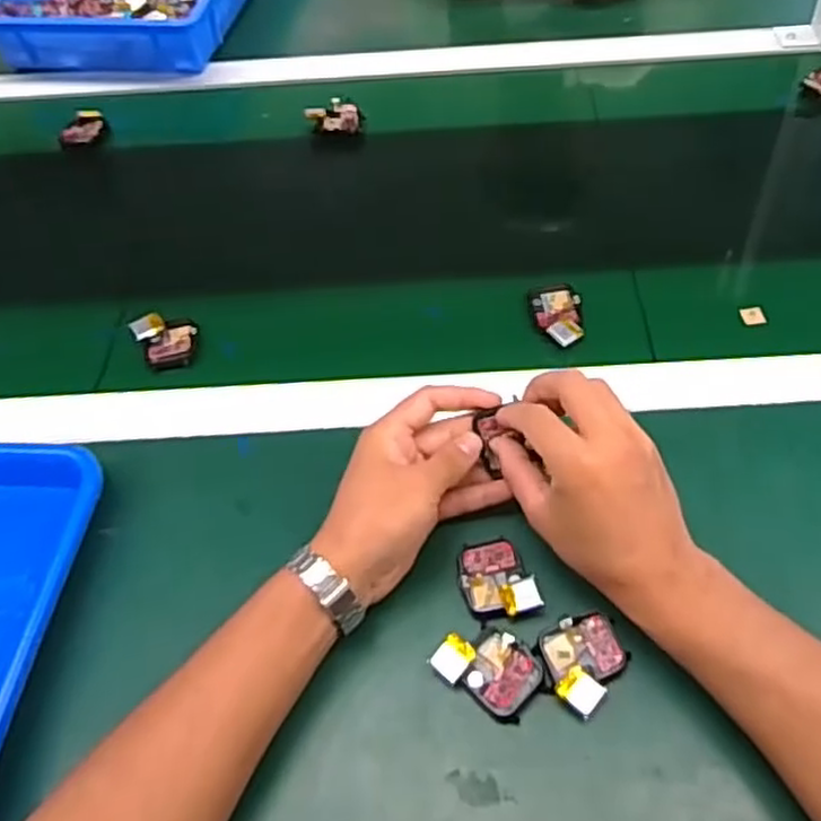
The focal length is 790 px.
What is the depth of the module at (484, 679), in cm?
44.0
